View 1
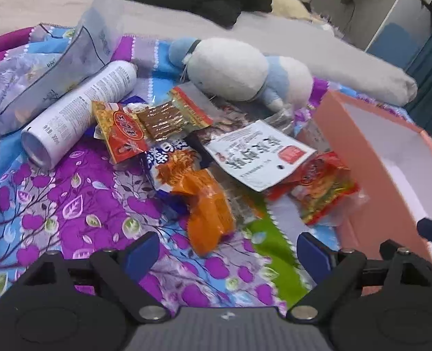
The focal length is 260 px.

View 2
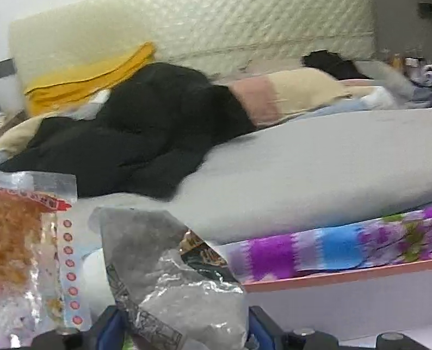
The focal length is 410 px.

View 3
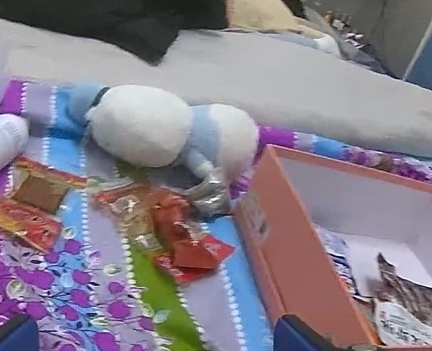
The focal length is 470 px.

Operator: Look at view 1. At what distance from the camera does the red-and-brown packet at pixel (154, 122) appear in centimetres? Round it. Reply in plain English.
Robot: The red-and-brown packet at pixel (154, 122) sits about 32 cm away.
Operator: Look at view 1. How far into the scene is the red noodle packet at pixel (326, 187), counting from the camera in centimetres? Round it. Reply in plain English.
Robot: I'd say 32 cm.
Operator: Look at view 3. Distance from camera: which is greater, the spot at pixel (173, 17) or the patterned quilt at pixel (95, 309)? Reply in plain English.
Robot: It would be the spot at pixel (173, 17).
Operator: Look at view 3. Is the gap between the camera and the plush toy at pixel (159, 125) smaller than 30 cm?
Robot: no
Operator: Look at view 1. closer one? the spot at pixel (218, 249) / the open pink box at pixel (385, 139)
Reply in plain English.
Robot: The spot at pixel (218, 249).
